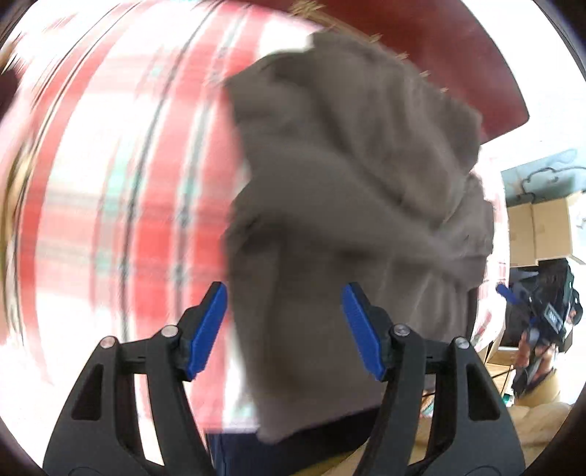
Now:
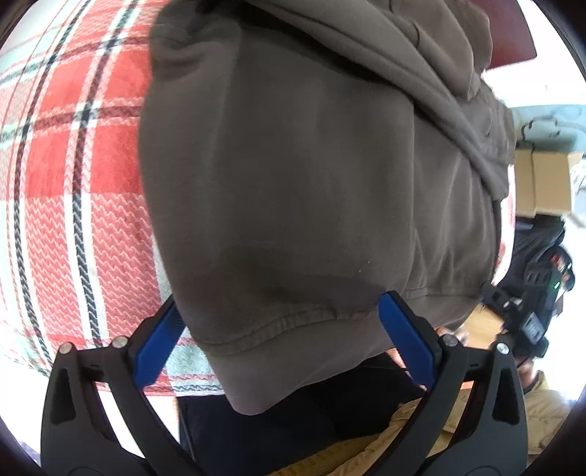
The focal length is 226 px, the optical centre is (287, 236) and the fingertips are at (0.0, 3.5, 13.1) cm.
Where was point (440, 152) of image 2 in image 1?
[412, 277]
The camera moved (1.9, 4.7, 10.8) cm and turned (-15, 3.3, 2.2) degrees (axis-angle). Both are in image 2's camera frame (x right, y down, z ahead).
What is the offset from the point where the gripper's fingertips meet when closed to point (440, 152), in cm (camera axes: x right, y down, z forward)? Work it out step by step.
Same point in image 1: (412, 277)
Lens distortion: too large to triangulate
Depth ≈ 15.6 cm
Right of the camera ≈ 13.5 cm
Down from the camera ≈ -7.4 cm
Offset = (right, down, depth) - fingertips = (13.5, -7.4, 15.6) - (0.0, 3.5, 13.1) = (13.5, -10.9, 2.5) cm
Between the fingers? no
